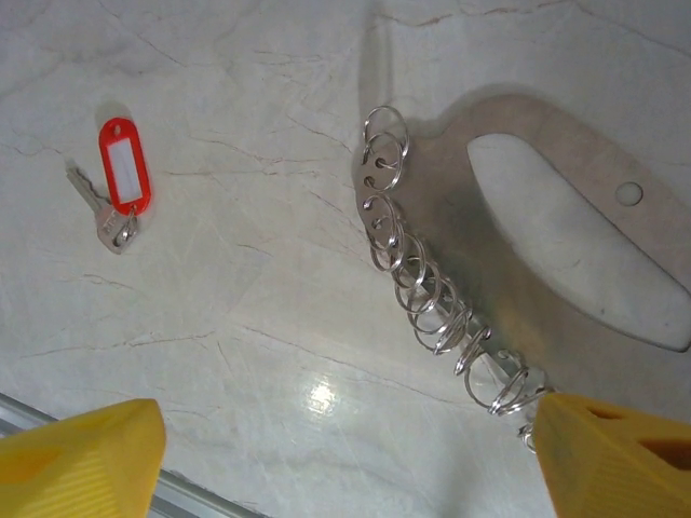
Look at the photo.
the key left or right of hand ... left
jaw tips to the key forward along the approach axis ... 13 cm
